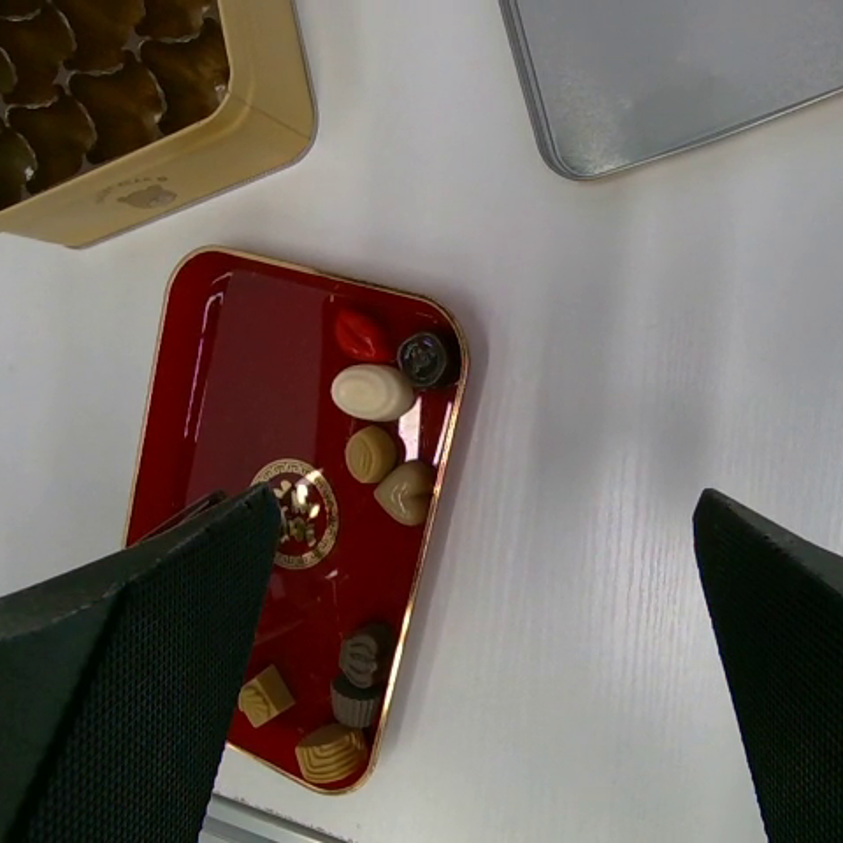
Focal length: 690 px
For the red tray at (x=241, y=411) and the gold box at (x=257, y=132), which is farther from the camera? The red tray is further.
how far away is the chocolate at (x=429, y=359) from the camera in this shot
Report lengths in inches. 12 inches.
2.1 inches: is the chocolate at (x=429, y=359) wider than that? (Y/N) N.
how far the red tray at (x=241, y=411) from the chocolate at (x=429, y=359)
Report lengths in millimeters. About 116 millimeters, straight-line.
